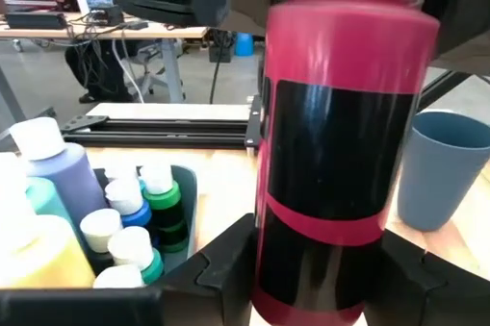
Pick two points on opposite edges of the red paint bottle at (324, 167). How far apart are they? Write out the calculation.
Real size ≈ 3.3 cm
Opposite edges: (259, 163), (397, 172)
Size in the image = √((397 - 259)² + (172 - 163)²) = 138 px
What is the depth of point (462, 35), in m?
0.067
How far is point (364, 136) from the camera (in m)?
0.064
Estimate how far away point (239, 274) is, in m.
0.074
